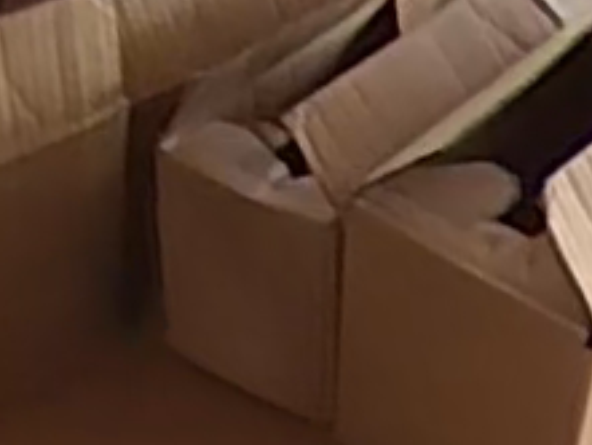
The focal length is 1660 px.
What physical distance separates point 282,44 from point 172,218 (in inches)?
3.95

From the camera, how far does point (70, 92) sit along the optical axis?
74.5cm

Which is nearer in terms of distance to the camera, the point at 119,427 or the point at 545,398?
the point at 545,398

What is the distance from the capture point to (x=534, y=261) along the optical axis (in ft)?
2.277

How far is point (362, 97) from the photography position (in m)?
0.793

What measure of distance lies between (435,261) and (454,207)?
0.099 feet

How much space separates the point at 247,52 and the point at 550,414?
8.98 inches

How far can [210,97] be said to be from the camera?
0.805 m

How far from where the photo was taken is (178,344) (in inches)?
33.73

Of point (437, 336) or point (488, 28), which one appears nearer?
point (437, 336)

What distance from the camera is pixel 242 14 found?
0.828 m

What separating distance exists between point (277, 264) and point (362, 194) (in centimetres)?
7.7

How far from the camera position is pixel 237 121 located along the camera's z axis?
81.3cm

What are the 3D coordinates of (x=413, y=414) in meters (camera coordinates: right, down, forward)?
(0.055, 0.089, 0.768)

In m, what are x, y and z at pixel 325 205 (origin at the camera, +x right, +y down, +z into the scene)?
(0.014, -0.008, 0.766)

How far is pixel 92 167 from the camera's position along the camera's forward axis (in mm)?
769

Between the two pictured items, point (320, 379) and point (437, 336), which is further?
point (320, 379)

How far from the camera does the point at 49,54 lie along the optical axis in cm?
72.7

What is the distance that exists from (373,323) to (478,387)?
0.196ft

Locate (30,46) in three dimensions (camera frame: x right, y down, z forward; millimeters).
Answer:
(-112, -75, 719)

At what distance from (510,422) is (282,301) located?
0.439 ft
